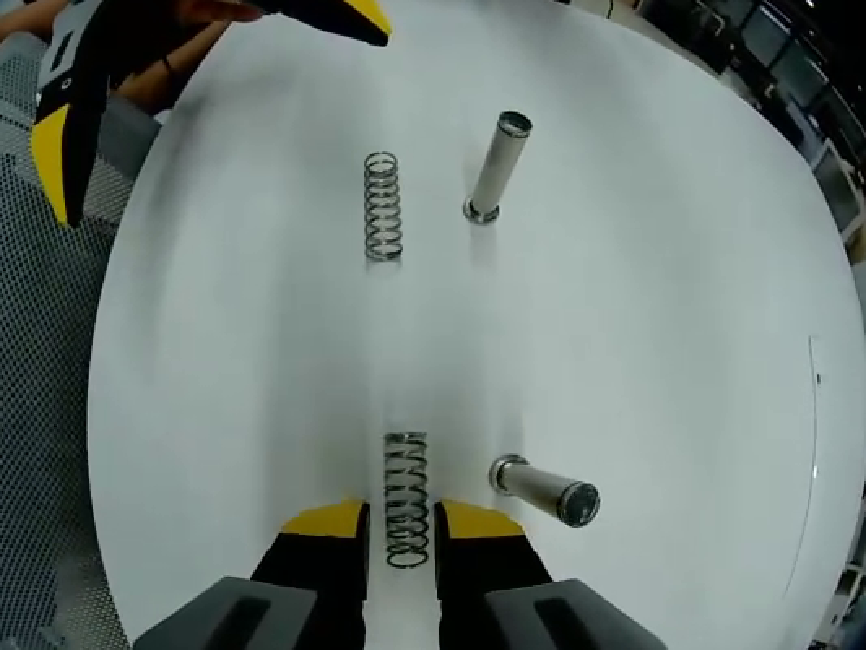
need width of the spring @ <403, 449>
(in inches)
0.6 inches
